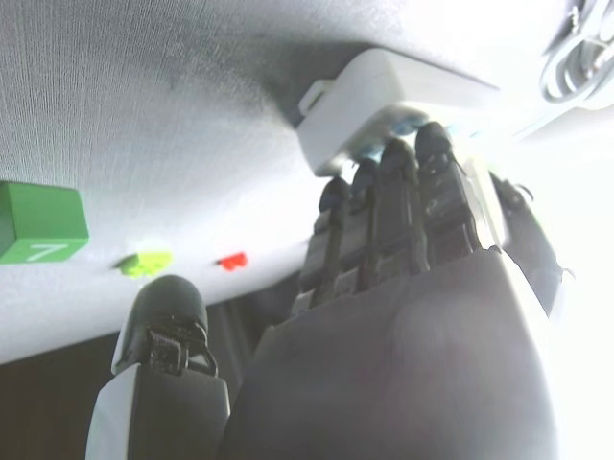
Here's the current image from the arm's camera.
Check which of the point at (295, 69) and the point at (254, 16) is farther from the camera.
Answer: point at (295, 69)
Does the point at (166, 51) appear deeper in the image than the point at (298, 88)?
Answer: No
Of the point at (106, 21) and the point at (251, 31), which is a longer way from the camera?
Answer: point at (251, 31)
